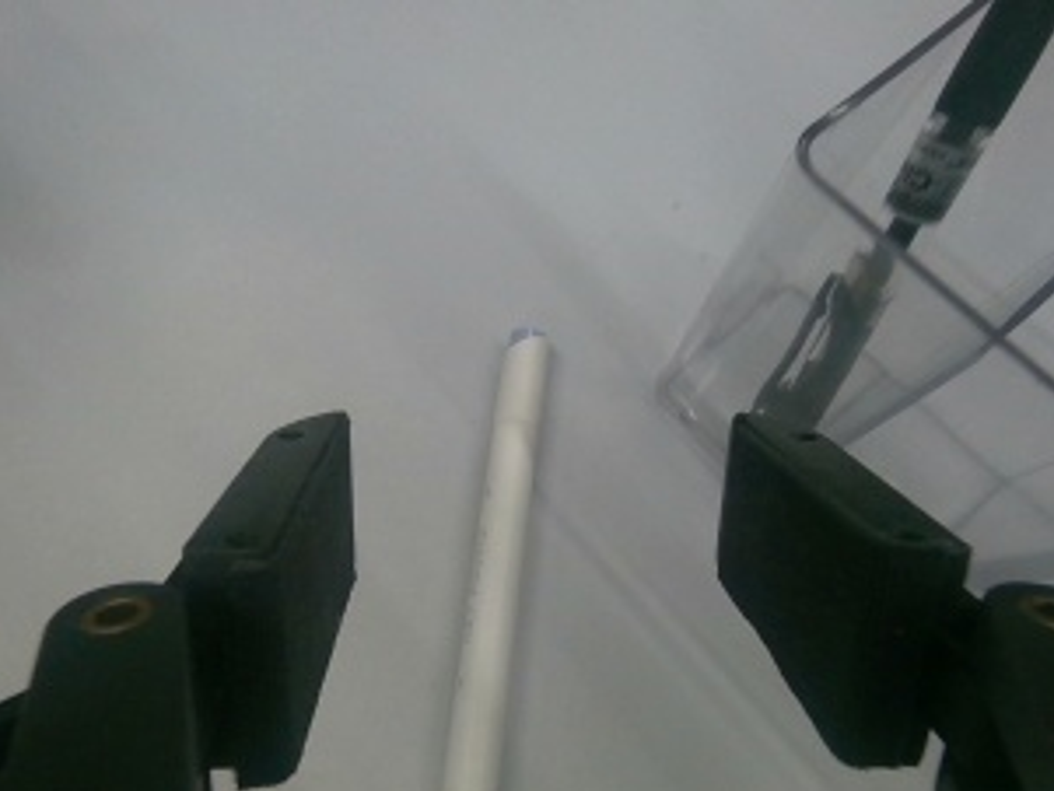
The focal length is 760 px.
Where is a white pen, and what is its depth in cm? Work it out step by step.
Pixel: (498, 579)
Edges: (469, 582), (524, 589)
Size in the image = sqrt((524 - 469)**2 + (589 - 582)**2) = 55 px
True size ~ 1.4 cm
Depth = focal length * true size / size in the image = 760 * 1.4 / 55 = 19.3 cm
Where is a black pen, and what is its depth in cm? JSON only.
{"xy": [954, 120], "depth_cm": 14.1}
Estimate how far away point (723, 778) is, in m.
0.184
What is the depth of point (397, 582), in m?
0.200
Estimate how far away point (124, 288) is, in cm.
22.8
